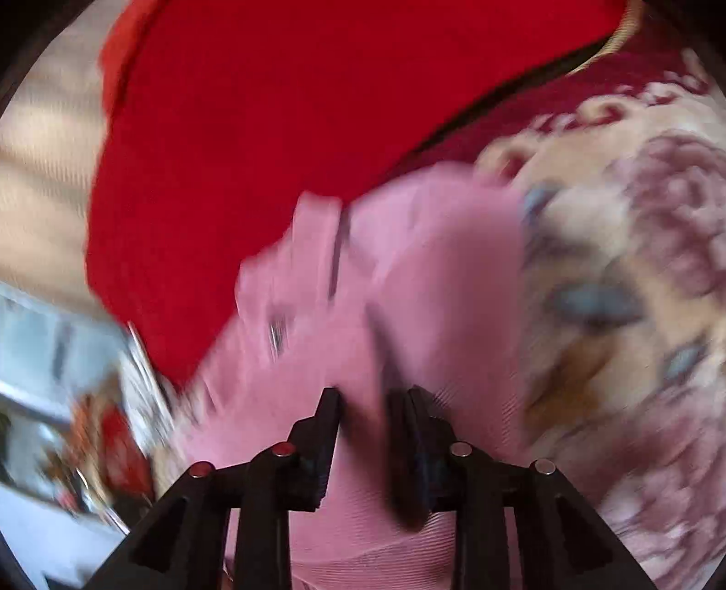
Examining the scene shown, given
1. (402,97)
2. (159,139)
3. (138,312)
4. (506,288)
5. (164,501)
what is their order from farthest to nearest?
(138,312)
(159,139)
(402,97)
(506,288)
(164,501)

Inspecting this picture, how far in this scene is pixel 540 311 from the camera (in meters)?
0.112

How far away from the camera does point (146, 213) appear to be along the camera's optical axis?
0.397 metres

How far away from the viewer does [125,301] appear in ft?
1.842

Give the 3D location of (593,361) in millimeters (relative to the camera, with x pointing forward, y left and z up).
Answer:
(89, -99, -26)

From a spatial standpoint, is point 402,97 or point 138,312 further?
point 138,312

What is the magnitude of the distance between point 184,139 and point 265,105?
15.6 cm

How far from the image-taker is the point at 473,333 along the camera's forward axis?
0.115 meters

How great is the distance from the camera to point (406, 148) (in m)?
0.249

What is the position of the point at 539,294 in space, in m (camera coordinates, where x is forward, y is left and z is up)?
(0.116, -0.085, 0.002)

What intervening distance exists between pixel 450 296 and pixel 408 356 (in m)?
0.035

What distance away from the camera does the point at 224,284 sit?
0.416 metres

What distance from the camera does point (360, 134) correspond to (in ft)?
0.840

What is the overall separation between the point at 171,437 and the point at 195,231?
2.037 ft

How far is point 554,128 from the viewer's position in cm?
15.4

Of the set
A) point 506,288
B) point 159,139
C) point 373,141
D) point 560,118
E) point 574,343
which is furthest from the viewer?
point 159,139

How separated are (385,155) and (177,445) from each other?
766mm

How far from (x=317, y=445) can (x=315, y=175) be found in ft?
0.932

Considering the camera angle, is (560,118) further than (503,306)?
Yes

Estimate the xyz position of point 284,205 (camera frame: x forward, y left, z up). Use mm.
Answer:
(323, 95, 110)

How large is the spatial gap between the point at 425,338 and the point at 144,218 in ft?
1.816

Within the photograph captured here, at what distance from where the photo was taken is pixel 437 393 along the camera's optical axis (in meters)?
0.113

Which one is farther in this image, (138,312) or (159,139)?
(138,312)
